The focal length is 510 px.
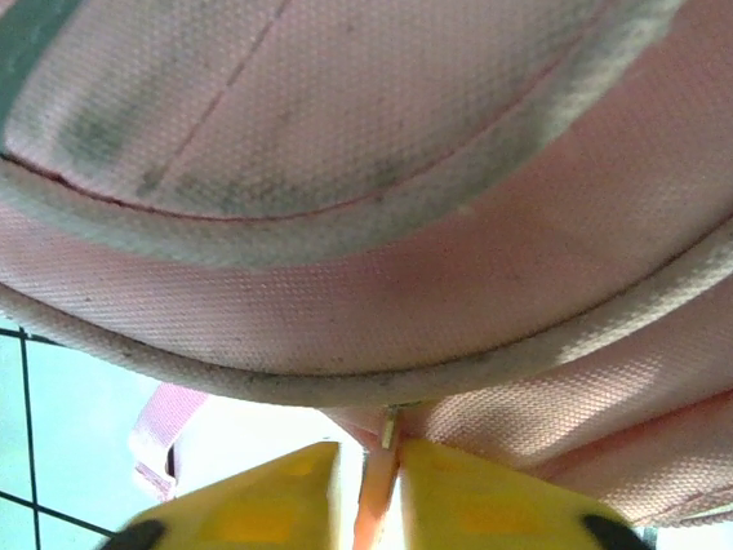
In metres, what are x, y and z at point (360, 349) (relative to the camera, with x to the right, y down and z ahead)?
(-0.001, 0.011, 0.078)

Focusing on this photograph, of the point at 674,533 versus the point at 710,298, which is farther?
the point at 674,533

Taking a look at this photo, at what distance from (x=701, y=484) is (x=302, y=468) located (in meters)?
0.066

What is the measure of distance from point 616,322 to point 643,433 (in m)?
0.030

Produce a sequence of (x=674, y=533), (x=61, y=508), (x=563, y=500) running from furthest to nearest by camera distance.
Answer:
1. (x=61, y=508)
2. (x=674, y=533)
3. (x=563, y=500)

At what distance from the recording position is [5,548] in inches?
11.68

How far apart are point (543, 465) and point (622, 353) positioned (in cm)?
2.6

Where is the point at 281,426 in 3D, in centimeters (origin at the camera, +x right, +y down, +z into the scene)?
(-3.6, 6.4, 21.3)

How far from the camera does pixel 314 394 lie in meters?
0.080

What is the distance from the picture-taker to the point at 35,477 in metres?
0.279

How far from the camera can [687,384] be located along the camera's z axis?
0.270ft

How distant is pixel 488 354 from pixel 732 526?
0.464 ft

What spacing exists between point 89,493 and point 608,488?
0.883 feet

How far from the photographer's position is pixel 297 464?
8.1cm

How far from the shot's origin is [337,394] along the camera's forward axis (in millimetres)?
79

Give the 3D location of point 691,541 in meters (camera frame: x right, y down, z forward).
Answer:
(0.103, 0.085, 0.161)

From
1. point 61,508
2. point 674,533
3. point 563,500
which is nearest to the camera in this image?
point 563,500

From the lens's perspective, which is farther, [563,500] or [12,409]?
[12,409]

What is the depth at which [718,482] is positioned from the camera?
0.274 ft

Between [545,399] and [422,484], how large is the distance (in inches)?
1.00

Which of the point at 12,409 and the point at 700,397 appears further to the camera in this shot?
the point at 12,409

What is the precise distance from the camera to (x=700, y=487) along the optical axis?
84mm

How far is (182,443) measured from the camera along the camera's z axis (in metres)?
0.234
